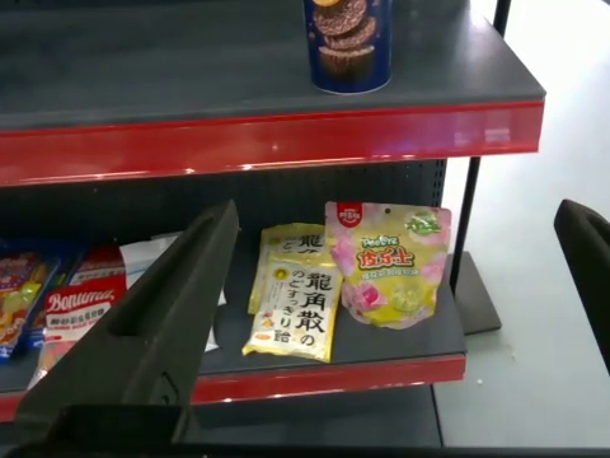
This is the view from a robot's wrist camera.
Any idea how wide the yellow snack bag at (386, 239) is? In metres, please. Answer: Roughly 0.156m.
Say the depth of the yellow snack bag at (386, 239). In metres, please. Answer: Roughly 0.582m.
